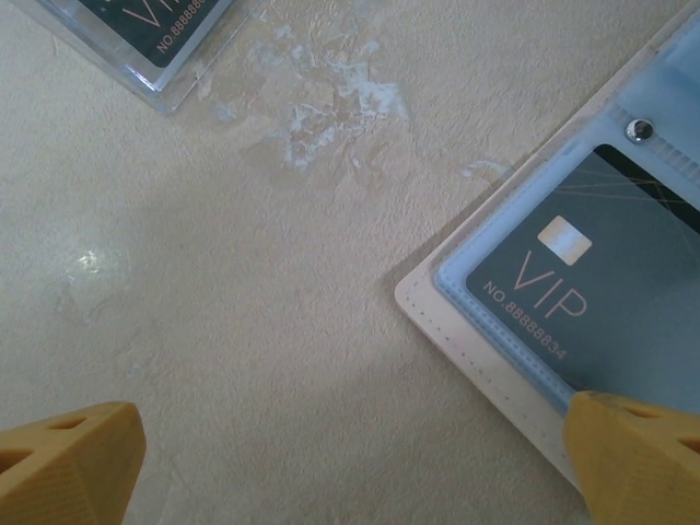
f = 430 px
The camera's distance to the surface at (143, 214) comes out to 5.7in.
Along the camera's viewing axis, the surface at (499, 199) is 4.8in out.
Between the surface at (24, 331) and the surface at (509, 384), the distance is 6.2in.
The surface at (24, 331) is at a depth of 5.7in.
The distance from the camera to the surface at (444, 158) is 5.0in.
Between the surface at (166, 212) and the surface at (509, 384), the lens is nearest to the surface at (509, 384).
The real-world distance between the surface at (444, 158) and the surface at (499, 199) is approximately 0.8in.
